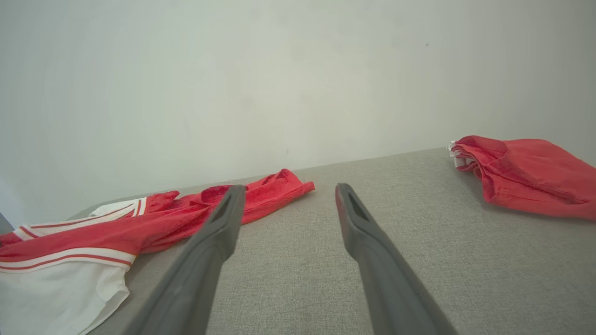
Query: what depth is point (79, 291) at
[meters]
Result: about 0.255 meters
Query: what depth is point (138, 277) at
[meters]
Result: about 0.302 meters
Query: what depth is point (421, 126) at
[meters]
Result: about 0.588 meters
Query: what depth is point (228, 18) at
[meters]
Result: about 0.532 meters
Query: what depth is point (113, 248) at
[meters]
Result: about 0.296 meters
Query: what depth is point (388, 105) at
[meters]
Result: about 0.575 meters
